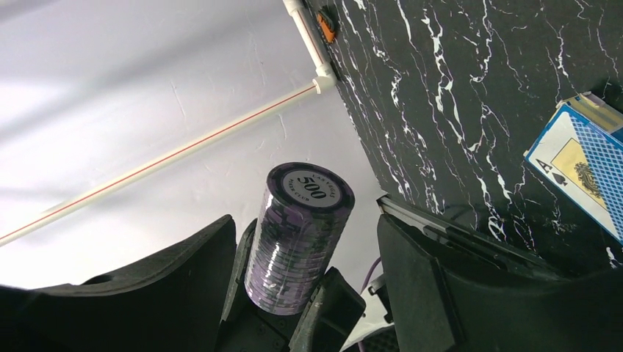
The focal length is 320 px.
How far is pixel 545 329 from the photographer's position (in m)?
0.048

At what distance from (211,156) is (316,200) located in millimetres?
624

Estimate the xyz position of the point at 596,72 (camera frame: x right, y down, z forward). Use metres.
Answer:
(0.182, -0.068, 0.202)

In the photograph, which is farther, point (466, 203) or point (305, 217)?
point (466, 203)

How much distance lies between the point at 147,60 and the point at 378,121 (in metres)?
0.491

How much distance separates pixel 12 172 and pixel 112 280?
0.802 metres

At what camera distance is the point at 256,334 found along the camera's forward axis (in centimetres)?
21.8

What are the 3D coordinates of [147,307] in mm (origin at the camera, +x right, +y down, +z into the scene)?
(-35, 27, 67)

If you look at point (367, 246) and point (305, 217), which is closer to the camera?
point (305, 217)

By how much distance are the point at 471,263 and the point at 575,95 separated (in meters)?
0.211

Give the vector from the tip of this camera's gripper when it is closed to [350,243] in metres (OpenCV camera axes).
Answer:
(0.102, 0.142, 0.645)

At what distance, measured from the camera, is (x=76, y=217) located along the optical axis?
2.222ft

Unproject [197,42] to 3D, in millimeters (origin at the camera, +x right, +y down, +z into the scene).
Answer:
(-243, -289, 671)

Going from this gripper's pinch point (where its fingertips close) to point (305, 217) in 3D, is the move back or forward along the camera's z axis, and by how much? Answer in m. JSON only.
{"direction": "back", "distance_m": 0.025}

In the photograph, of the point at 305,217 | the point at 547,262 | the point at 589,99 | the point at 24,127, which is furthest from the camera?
the point at 24,127

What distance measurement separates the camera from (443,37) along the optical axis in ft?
1.036

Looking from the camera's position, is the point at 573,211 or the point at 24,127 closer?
the point at 573,211

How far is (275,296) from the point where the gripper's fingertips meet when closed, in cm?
4.0

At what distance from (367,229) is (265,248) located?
0.682 metres

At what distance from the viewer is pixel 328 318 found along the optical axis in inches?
7.50

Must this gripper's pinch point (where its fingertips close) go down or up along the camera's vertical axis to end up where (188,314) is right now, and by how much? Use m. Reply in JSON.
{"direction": "down", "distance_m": 0.021}

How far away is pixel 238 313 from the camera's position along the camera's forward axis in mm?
216

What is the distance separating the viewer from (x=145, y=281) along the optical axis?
7.2 cm

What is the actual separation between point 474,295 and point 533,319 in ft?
0.041

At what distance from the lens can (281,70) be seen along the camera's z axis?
2.327 feet

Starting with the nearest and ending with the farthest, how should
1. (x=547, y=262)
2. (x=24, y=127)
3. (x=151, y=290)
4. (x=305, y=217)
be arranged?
(x=151, y=290)
(x=305, y=217)
(x=547, y=262)
(x=24, y=127)

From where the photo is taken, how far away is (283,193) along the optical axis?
5.10 inches
